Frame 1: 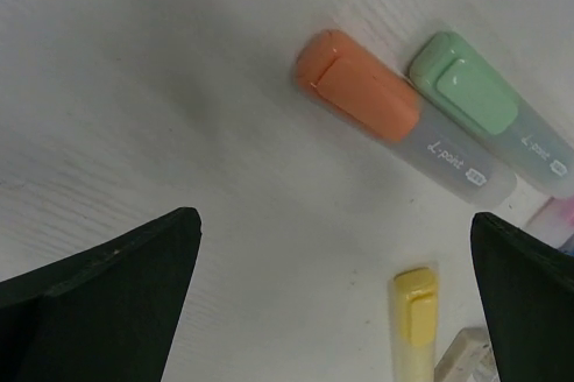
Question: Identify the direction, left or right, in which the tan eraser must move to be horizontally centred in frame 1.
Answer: left

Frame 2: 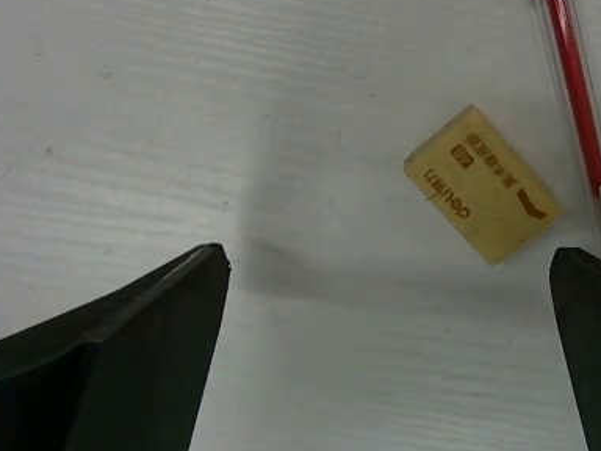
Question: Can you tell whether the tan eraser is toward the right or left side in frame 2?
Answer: right

